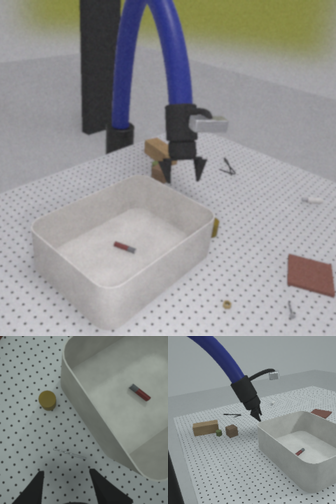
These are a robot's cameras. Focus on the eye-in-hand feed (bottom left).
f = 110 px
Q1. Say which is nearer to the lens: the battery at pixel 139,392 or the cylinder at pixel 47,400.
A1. The nearer to the camera, of the battery at pixel 139,392 and the cylinder at pixel 47,400, is the cylinder.

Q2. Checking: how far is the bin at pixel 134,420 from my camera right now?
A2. The depth of the bin at pixel 134,420 is 23.7 centimetres.

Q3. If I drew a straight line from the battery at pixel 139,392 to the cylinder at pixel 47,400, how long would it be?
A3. Between the battery at pixel 139,392 and the cylinder at pixel 47,400, the distance is 17.9 centimetres.

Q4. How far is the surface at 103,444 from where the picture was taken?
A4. The surface at 103,444 sits 19.0 centimetres from the camera.

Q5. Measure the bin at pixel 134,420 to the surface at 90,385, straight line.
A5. The straight-line distance between the bin at pixel 134,420 and the surface at 90,385 is 11.2 centimetres.

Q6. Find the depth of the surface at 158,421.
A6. Looking through the camera, the surface at 158,421 is about 25.0 centimetres away.

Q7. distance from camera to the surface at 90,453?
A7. From where the picture was taken, the surface at 90,453 is about 21.2 centimetres away.

